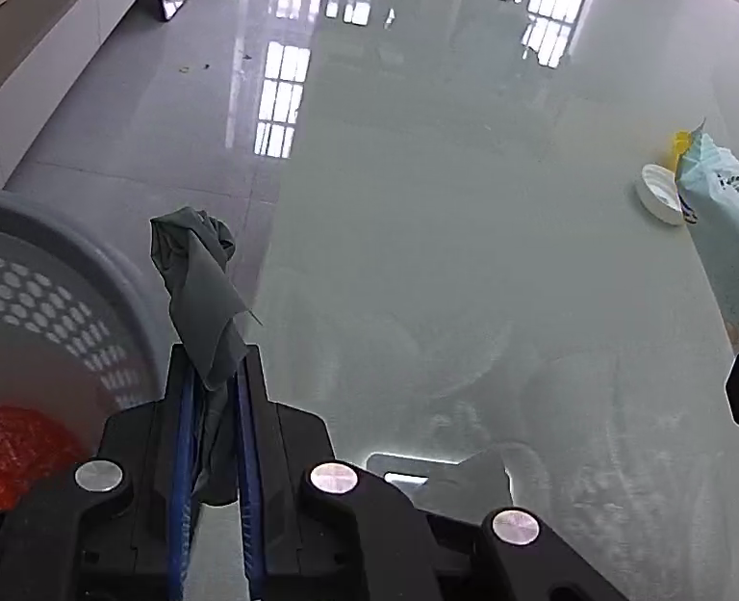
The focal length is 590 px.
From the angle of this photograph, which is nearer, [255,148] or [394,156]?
[394,156]

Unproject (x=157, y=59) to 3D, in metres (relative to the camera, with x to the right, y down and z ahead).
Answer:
(-0.621, -0.726, 1.593)

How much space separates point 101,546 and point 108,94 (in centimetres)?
162.9

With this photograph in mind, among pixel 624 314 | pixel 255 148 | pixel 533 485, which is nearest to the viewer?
pixel 533 485

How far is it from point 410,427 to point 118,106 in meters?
1.499

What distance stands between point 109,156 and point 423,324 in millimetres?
1284

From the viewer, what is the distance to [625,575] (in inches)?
6.81

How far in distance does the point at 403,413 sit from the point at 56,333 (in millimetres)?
194

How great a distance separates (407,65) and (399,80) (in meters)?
0.023

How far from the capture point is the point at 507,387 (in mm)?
211

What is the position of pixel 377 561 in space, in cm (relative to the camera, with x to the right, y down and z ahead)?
(0.3, 3.2, 7.0)

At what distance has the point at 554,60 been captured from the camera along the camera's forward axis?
1.352 feet

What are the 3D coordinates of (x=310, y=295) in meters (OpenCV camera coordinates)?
(-0.021, -0.002, 0.216)

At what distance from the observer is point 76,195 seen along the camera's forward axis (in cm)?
117.9

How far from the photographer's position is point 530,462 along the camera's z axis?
0.634ft

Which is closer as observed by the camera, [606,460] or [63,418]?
[606,460]

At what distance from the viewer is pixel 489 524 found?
0.079 meters

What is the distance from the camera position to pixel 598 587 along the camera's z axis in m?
0.067

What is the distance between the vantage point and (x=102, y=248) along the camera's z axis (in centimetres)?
22.6

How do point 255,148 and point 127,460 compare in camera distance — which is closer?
point 127,460

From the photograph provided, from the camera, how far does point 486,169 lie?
0.293m

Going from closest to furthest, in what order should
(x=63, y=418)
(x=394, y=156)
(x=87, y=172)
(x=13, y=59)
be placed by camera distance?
1. (x=394, y=156)
2. (x=63, y=418)
3. (x=13, y=59)
4. (x=87, y=172)

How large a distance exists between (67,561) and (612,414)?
20.3cm
